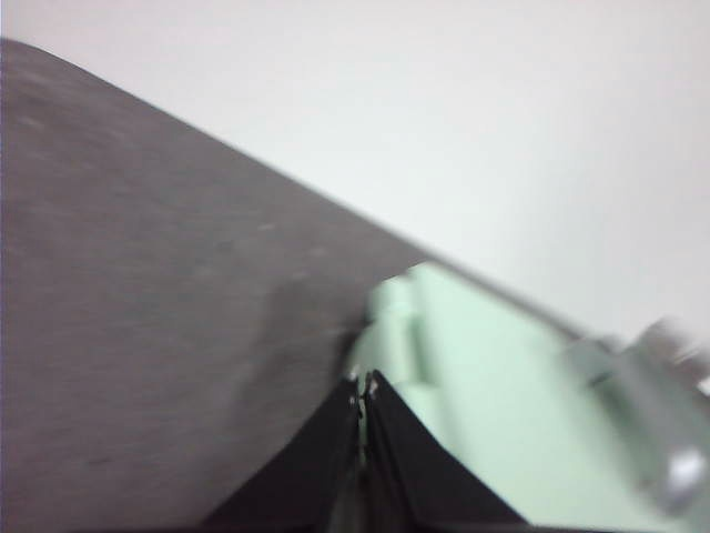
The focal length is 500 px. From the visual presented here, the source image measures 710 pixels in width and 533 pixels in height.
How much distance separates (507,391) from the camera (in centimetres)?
31.1

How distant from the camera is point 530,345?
399 millimetres

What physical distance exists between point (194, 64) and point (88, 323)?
447 mm

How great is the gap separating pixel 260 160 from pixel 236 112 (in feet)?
0.226

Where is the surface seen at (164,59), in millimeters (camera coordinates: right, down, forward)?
(-249, -261, 635)

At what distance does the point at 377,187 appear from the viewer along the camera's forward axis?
0.730m

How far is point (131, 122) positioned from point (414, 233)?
40.8cm

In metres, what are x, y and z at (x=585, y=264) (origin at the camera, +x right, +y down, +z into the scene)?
(0.355, -0.004, 0.809)

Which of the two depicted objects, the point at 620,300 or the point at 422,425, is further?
the point at 620,300

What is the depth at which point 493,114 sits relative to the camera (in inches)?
27.25

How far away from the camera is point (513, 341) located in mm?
386

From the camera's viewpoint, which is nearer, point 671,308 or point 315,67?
point 315,67

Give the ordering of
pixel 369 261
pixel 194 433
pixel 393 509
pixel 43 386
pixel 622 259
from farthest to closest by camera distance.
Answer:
pixel 622 259
pixel 369 261
pixel 194 433
pixel 43 386
pixel 393 509

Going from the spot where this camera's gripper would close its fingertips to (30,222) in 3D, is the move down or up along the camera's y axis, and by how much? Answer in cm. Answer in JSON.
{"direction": "up", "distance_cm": 6.0}

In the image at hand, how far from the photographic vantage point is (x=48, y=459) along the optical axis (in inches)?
8.94

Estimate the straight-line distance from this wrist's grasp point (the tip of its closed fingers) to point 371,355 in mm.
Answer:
215

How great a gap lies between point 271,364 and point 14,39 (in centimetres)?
55.8

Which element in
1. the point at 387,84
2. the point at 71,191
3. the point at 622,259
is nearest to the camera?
the point at 71,191

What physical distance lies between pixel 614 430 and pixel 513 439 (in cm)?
11.1

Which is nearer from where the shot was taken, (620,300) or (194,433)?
(194,433)

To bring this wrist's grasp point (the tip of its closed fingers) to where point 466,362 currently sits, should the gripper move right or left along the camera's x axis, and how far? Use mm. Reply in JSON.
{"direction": "right", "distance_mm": 64}

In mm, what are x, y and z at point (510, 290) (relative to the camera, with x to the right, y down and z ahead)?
(240, 38, 820)

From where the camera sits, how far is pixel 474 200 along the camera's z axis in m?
0.748

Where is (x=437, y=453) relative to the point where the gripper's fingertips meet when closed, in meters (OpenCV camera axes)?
(0.011, 0.001, -0.041)

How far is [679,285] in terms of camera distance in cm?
83.6

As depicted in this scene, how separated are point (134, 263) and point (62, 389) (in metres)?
0.132

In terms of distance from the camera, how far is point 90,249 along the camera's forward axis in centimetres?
36.0
